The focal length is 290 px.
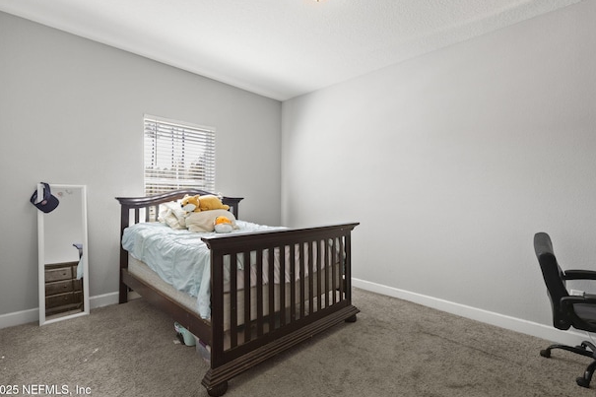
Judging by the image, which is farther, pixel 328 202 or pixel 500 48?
pixel 328 202

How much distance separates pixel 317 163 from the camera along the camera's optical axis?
401 centimetres

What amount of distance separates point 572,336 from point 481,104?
6.38 ft

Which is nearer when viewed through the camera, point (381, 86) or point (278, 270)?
point (278, 270)

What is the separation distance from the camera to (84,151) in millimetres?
2741

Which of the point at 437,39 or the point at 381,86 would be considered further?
the point at 381,86

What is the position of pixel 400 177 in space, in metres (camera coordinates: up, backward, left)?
(0.22, -3.17, -1.10)

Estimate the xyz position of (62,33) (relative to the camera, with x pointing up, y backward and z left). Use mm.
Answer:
(1475, -2629, 2111)

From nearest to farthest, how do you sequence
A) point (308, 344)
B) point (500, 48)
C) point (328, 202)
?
point (308, 344) → point (500, 48) → point (328, 202)

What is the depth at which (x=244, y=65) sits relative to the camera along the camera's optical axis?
10.9 feet

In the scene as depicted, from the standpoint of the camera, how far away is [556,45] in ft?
7.43

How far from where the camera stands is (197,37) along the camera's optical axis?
9.01 feet

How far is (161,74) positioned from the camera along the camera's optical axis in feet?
10.6

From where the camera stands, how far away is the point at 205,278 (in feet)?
5.62

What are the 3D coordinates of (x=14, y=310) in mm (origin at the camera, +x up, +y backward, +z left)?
(-928, -2422, 2343)

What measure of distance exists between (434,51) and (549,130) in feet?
4.18

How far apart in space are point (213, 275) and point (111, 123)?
2.19 metres

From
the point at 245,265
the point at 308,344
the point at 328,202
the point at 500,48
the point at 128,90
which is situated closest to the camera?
the point at 245,265

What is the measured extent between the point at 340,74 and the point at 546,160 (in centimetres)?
222

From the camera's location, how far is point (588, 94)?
2.14 metres

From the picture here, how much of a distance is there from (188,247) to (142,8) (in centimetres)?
194

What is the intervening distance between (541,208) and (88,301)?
3.93 m

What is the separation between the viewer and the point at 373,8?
90.1 inches
